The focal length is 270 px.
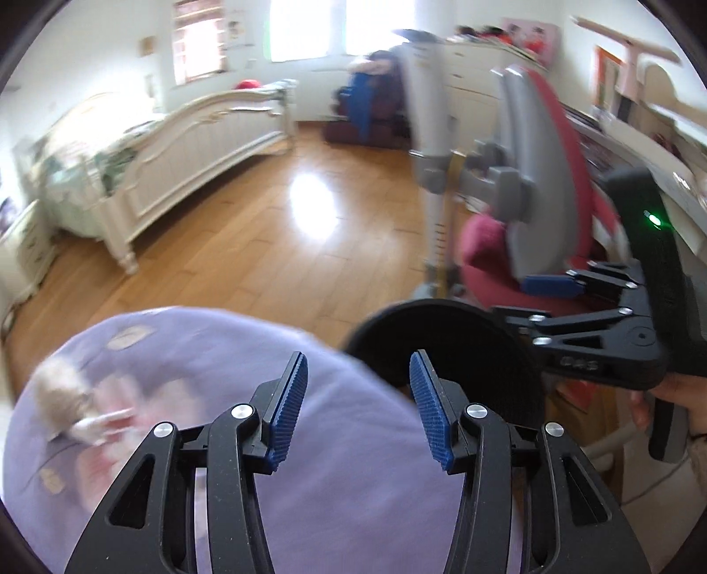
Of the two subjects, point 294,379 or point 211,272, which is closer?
point 294,379

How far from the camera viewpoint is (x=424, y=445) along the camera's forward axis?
148mm

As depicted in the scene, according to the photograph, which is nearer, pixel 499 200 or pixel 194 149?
pixel 499 200

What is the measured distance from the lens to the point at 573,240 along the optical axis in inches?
11.93

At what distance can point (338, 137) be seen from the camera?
224.1 cm

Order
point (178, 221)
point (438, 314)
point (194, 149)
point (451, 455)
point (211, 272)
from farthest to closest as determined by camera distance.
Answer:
point (178, 221) → point (194, 149) → point (211, 272) → point (438, 314) → point (451, 455)

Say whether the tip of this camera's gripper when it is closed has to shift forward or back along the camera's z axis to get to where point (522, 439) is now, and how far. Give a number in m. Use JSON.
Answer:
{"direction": "back", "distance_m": 0.065}

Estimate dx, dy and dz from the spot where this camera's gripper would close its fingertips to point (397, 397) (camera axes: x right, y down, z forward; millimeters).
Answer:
(30, 36, 49)

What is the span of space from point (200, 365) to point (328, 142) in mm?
2654

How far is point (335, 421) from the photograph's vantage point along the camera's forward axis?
0.159m

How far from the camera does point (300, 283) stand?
1.024 meters

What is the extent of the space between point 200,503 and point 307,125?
3.617 metres

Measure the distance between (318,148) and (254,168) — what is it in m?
0.663

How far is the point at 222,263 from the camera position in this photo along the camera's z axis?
1.105 m

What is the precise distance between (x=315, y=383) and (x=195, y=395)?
0.300 feet

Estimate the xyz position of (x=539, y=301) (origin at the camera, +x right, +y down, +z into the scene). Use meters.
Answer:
(0.332, 0.011, 0.412)

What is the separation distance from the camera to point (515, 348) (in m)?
0.324

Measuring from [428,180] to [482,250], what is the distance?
16.5 centimetres

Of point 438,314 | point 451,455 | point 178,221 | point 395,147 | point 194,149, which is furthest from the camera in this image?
point 395,147

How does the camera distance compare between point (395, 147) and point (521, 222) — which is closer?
point (521, 222)

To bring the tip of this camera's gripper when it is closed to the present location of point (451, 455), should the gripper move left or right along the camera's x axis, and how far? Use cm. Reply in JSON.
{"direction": "right", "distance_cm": 2.7}

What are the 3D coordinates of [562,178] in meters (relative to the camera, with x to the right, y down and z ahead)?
(0.282, -0.159, 0.268)

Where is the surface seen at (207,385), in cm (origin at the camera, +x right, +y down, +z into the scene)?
(-10.8, 6.6, 17.1)

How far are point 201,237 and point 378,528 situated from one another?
1.481 m

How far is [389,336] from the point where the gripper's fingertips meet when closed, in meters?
0.250

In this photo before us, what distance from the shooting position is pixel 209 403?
163 millimetres

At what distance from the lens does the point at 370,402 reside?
170 mm
